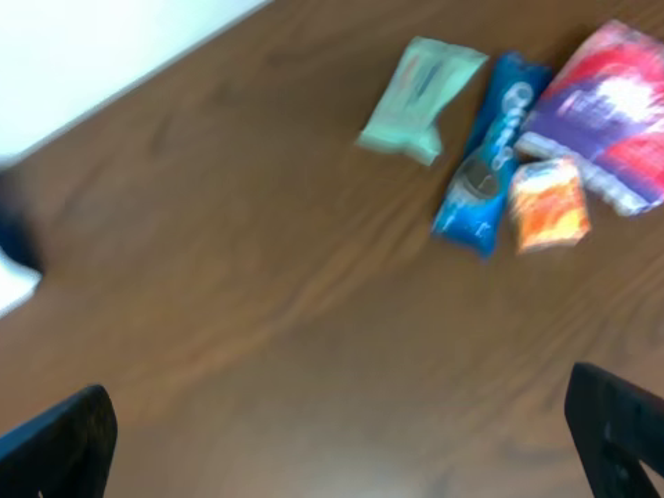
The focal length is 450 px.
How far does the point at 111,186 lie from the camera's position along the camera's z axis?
511 millimetres

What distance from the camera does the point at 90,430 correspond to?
8.6cm

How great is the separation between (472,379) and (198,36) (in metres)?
0.48

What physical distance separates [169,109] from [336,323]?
316 mm

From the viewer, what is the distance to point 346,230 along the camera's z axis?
457 millimetres

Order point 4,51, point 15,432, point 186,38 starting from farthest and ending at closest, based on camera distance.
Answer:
point 186,38 → point 4,51 → point 15,432

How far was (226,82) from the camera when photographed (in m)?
0.52

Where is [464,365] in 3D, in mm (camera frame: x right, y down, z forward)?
(121, 107, 412)

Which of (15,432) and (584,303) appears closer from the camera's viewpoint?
(15,432)

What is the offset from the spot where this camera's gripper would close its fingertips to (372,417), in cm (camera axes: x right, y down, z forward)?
(3.9, 12.0, 31.9)

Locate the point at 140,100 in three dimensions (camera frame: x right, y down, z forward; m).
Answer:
(-0.228, -0.177, 0.529)

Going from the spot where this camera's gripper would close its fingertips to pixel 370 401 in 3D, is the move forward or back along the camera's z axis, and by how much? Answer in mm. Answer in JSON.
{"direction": "forward", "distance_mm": 322}

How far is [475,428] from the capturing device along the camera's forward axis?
399 millimetres

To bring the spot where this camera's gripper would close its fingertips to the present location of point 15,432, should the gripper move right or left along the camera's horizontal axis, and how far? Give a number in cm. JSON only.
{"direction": "left", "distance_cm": 5.0}

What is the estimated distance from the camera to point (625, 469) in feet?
0.27

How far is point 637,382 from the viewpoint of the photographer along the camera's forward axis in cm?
38.7

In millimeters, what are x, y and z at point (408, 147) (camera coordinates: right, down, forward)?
(75, -99, 438)

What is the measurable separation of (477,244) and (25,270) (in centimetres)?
47.1

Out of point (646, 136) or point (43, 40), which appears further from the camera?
point (43, 40)

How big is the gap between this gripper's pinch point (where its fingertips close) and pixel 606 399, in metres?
0.05

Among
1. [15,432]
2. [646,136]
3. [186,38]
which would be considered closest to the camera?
[15,432]

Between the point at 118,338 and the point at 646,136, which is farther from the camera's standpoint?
the point at 118,338

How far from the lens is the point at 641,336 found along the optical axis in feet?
1.29

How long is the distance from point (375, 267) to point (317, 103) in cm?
19.5

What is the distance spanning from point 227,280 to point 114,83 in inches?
10.43

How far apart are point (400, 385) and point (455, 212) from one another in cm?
16.8

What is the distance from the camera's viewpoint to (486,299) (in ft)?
1.38
